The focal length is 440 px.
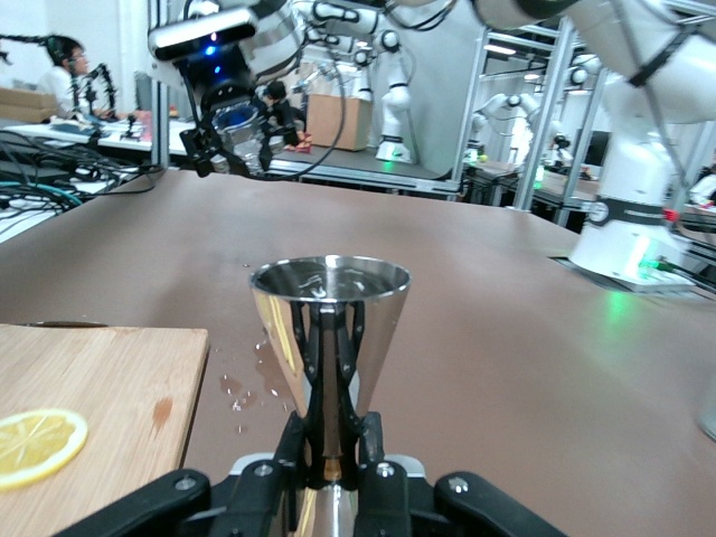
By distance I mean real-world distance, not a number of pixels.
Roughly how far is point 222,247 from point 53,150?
637 mm

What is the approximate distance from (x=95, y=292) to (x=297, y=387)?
1.494ft

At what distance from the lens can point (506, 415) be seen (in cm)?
37.5

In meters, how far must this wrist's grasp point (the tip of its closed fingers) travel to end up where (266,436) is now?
0.165

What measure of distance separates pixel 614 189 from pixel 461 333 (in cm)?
50.2

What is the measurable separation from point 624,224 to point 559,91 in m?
0.832

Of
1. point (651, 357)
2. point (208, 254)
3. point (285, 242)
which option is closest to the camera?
point (651, 357)

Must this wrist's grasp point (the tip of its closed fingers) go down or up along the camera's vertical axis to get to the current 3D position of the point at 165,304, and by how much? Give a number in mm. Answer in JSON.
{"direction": "up", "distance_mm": 27}

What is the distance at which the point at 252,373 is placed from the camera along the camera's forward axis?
1.243 feet

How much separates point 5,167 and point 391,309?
40.59 inches

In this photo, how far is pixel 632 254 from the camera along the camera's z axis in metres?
0.795

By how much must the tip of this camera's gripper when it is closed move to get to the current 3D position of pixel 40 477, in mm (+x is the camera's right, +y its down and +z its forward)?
(-160, 46, 64)

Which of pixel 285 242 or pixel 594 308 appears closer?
pixel 594 308

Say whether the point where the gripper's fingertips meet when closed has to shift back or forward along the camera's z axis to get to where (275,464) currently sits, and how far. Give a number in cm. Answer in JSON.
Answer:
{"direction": "back", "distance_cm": 4.4}

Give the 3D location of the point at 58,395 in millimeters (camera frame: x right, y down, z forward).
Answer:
(-204, 83, 290)

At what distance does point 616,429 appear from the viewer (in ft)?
1.243

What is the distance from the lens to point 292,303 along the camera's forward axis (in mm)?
104

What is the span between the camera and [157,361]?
343 mm

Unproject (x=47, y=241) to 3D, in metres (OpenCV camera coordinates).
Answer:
(-0.442, -0.045, 0.604)

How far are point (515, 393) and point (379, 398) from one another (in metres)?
0.137

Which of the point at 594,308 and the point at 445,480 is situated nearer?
the point at 445,480

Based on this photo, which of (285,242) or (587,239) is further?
(587,239)

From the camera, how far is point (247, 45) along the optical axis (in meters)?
0.488

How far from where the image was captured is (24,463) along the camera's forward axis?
232 millimetres

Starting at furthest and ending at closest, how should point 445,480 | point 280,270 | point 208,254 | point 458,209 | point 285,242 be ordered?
point 458,209 → point 285,242 → point 208,254 → point 280,270 → point 445,480

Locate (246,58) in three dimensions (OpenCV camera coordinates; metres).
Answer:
(-0.132, -0.246, 0.495)

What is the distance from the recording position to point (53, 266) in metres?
0.525
